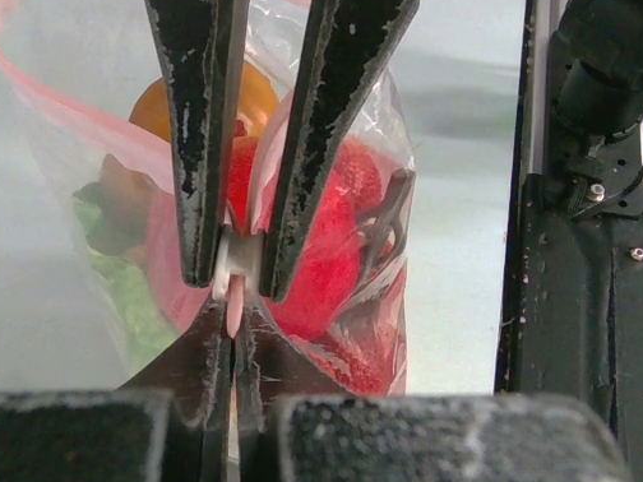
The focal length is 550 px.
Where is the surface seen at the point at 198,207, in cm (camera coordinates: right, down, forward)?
(-2.2, -0.6, 9.6)

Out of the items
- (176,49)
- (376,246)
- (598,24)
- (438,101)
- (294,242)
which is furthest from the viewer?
(438,101)

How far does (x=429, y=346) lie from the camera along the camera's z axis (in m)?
0.419

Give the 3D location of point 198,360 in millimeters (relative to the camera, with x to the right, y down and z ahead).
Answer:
(-21, 20, 89)

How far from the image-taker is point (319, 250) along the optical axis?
6.70 inches

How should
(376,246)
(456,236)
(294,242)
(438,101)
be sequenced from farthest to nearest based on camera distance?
(438,101), (456,236), (376,246), (294,242)

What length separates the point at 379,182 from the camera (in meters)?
0.187

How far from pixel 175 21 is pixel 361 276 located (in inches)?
4.80

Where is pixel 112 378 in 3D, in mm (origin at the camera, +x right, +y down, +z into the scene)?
(-162, 106, 409)

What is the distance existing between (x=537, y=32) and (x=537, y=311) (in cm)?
29.5

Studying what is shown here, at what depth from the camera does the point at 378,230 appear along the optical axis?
0.626ft

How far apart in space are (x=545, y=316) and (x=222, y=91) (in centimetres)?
39.0

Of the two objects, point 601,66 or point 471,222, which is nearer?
point 601,66

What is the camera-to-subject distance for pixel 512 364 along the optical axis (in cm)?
41.1

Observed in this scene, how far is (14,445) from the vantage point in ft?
0.100

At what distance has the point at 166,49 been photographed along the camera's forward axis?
3.18 inches

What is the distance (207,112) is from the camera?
0.283 feet

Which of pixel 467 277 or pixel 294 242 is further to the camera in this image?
pixel 467 277

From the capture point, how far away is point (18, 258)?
1.508 ft

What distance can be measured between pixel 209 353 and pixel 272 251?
2.4 centimetres

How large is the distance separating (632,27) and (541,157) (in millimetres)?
126

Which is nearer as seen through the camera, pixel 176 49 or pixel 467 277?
pixel 176 49

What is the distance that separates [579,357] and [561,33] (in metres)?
0.235
